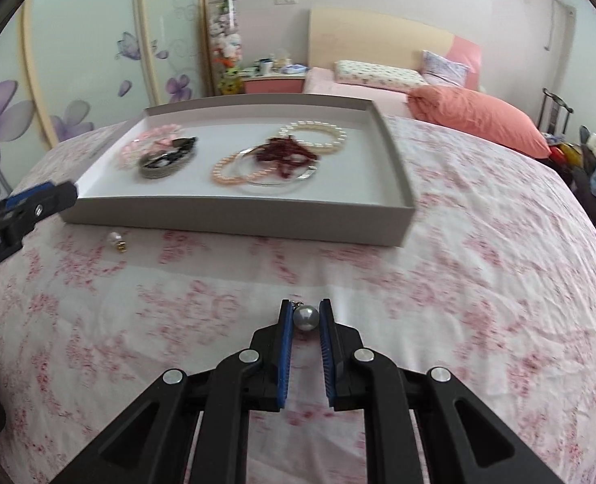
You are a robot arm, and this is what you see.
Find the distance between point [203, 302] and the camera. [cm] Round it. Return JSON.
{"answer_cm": 13}

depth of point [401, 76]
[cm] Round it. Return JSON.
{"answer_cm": 135}

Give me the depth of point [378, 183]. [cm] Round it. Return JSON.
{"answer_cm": 20}

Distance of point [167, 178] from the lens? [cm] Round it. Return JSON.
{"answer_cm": 21}

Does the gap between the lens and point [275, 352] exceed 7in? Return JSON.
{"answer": false}

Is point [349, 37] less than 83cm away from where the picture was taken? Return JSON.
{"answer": false}

